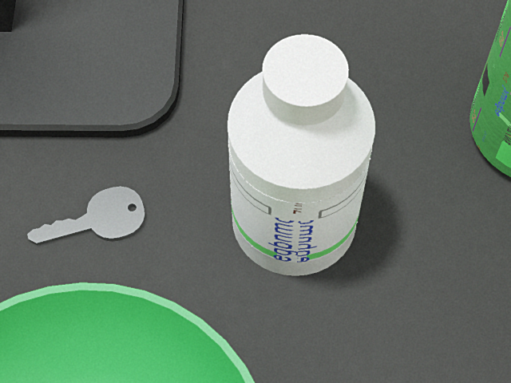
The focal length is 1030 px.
Work out whether pixel (14, 12) or the bottle located at (299, 157) is the more distant one.
Pixel (14, 12)
Along the viewing direction, how far away is the key located at (99, 219)? In mm, please. No need to be exact.
461 mm
How far apart are the key located at (99, 219) and the bottle located at (299, 157) in real space, point to point? In mm, please. No need to be exact.
126 mm
Depth reading at pixel (1, 22)? In mm, please. No need to be exact.
495 mm
Am I right that pixel (185, 352) is closer to the camera than pixel (51, 142), or not?
Yep
